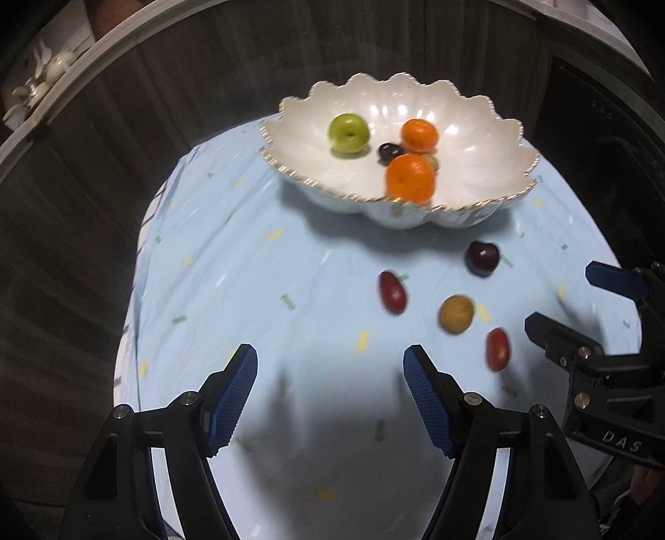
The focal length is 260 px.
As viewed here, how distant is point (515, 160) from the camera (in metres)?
0.190

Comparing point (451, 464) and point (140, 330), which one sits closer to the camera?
point (451, 464)

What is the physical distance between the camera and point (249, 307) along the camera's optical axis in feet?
0.650

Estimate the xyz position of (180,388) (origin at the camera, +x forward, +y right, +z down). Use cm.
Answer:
(16.7, -12.0, 8.5)

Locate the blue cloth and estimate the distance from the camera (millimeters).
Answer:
(249,266), 217 millimeters

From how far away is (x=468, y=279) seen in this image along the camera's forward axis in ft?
0.613

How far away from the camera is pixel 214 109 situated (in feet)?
1.417

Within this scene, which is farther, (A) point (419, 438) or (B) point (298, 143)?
(B) point (298, 143)

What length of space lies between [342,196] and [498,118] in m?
0.245

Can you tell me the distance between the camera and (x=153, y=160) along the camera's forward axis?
48.6cm

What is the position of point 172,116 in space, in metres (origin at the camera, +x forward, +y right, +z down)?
(0.408, -0.358, -0.380)

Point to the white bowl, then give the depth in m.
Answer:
[477, 137], 0.242 m

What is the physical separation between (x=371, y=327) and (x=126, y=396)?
229 millimetres

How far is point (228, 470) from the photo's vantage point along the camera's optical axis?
0.444ft

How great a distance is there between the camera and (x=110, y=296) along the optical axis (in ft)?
1.846

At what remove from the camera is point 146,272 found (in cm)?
22.5

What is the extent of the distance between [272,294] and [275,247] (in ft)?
0.152

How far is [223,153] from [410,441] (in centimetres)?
41.1

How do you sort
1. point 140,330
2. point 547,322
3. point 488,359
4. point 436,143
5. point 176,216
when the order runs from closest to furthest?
point 547,322 < point 488,359 < point 140,330 < point 436,143 < point 176,216
